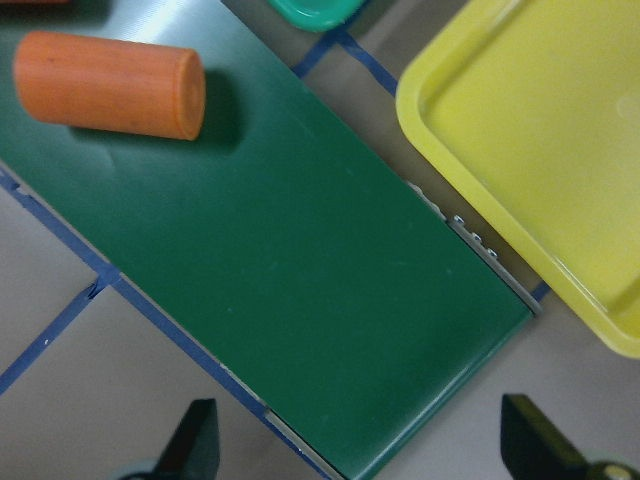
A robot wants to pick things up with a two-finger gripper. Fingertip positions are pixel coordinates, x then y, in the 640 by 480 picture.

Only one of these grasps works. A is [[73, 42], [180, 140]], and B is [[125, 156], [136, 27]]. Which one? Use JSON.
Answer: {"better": "B", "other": "too_narrow"}

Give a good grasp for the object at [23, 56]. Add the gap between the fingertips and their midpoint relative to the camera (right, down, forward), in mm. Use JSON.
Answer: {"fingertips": [[116, 154], [127, 27]], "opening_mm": 68, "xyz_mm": [-108, -80, 250]}

